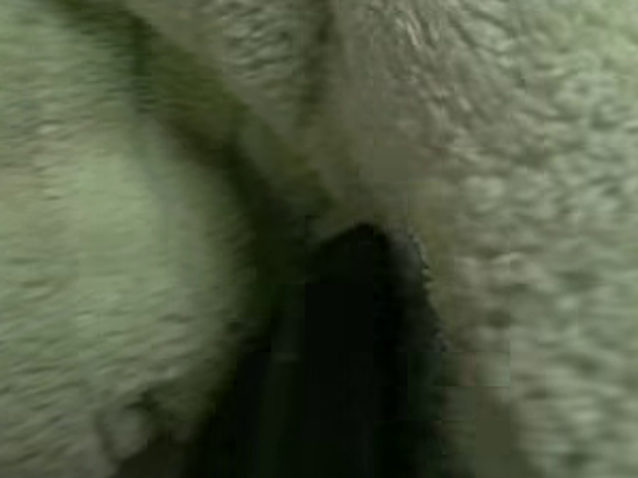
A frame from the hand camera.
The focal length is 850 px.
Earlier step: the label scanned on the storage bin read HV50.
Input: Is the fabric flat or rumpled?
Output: The fabric is rumpled, with folds in it.
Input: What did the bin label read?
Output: HV50
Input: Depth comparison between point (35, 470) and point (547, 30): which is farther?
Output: Point (35, 470)
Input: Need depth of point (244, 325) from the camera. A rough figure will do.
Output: 10cm
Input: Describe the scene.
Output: This is a blurry close-up of pale, fluffy, textured fabric with a greenish tint. A dark, tapered object, possibly a gripper finger, reaches up from the bottom edge between the folds.
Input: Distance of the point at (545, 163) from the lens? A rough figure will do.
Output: 6cm
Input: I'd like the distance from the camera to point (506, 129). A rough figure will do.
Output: 6cm
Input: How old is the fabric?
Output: Can't tell from a photo.
